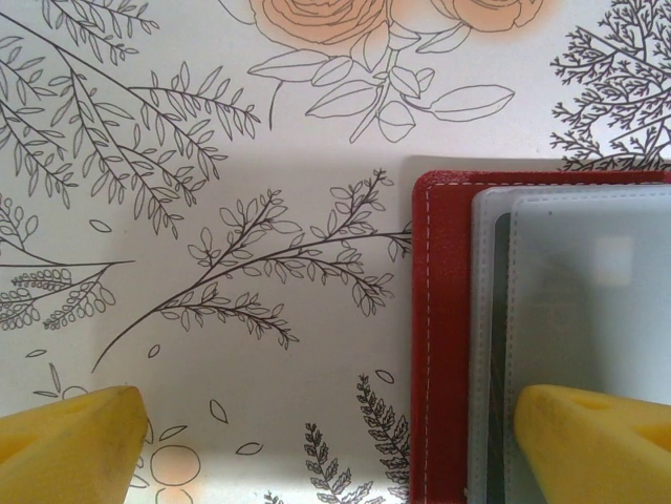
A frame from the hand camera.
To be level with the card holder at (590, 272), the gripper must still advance 8 mm.
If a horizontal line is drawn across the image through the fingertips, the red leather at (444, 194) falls above it.
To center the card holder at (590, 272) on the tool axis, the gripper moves 53 mm to the right and 30 mm up.
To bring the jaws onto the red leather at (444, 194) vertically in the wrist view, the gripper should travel 43 mm up.
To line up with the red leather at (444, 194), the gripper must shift right.
